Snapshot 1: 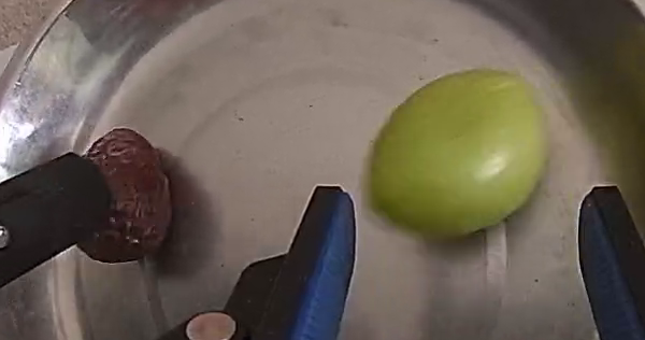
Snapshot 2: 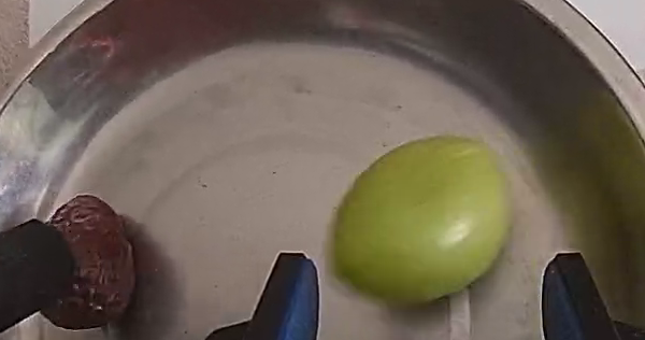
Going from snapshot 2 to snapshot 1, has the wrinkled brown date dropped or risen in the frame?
Risen
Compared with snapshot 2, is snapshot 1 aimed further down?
Yes
